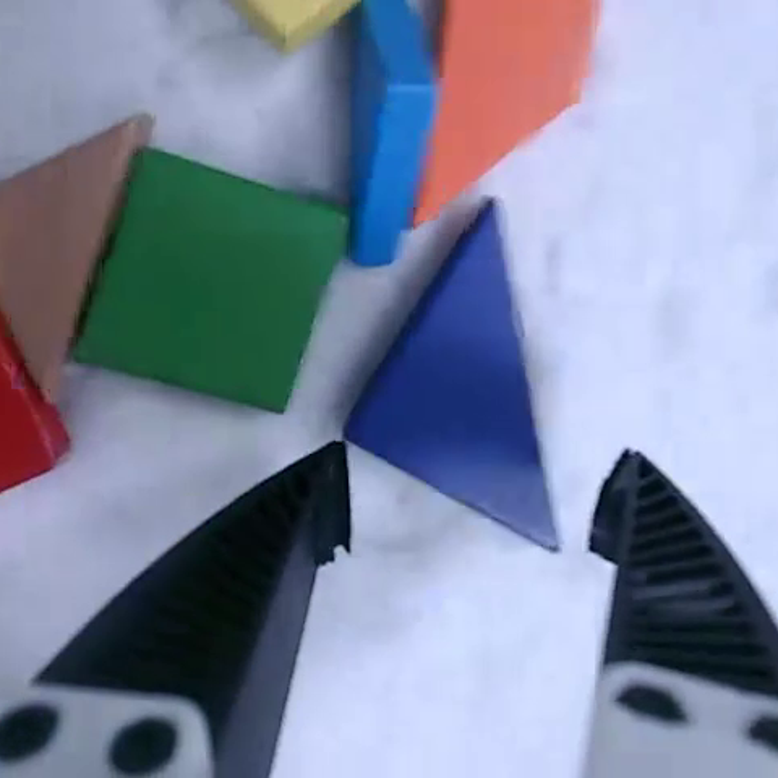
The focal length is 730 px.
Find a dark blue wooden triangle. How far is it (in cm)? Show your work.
Location: (456, 391)
Endpoints: (353, 405), (525, 375)
Apparent size = sqrt((525 - 353)**2 + (405 - 375)**2) = 175 px
Real size ~ 3.2 cm
Distance = focal length * real size / apparent size = 730 * 3.2 / 175 = 13.3 cm
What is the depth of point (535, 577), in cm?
14.4
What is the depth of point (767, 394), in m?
0.143
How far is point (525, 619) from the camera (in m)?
0.145
